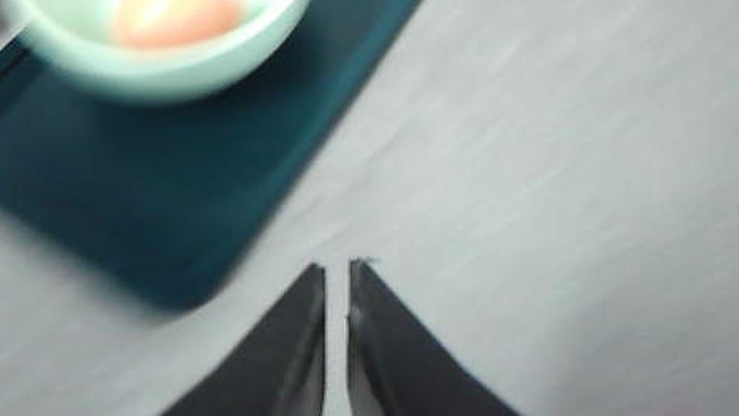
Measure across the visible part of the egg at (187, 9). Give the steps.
Real size ≈ 5.9 cm
Edge pixels: (114, 16), (241, 5)
Size in the image = √((241 - 114)² + (16 - 5)²) = 127 px
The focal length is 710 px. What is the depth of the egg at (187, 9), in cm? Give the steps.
Depth = focal length · real size / size in the image = 710 · 5.9 / 127 = 33.0 cm
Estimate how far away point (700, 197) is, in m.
0.306
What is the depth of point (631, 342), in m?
0.274
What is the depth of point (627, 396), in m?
0.264
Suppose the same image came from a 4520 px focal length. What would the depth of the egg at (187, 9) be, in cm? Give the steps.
Depth = focal length · real size / size in the image = 4520 · 5.9 / 127 = 210.0 cm
